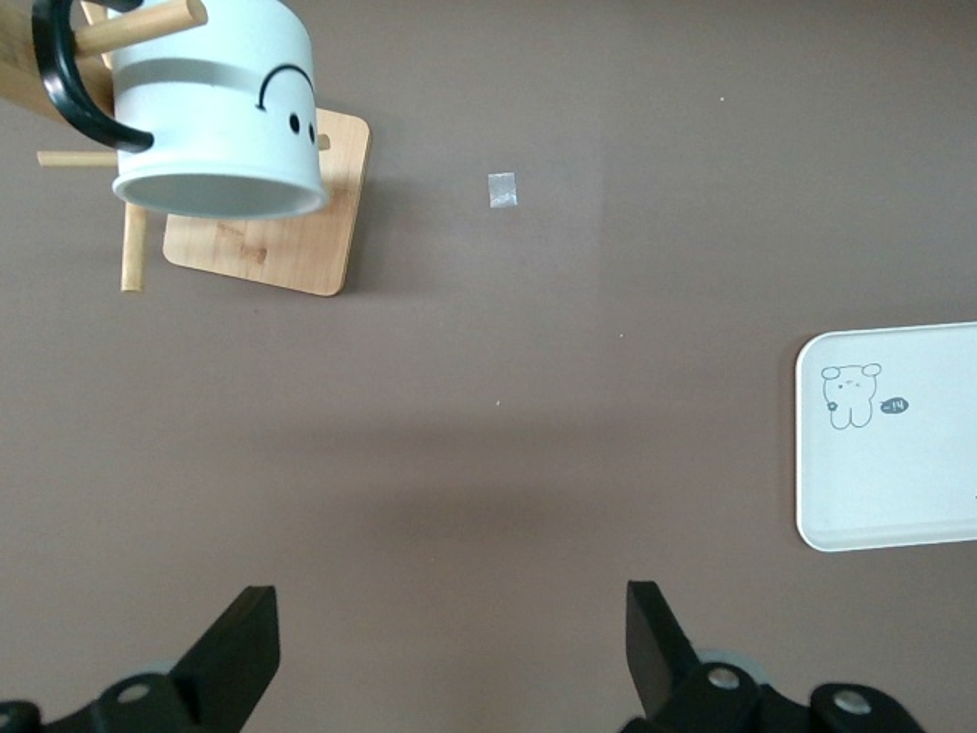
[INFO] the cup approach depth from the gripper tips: 10.4 cm
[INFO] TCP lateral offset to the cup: left: 11.2 cm
